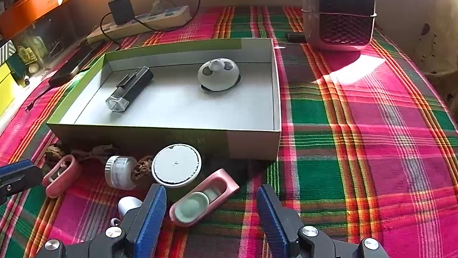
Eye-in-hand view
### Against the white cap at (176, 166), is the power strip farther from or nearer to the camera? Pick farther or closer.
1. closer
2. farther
2

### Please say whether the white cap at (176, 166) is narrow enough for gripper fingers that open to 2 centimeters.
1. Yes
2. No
2

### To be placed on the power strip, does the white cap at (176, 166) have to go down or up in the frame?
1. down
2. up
2

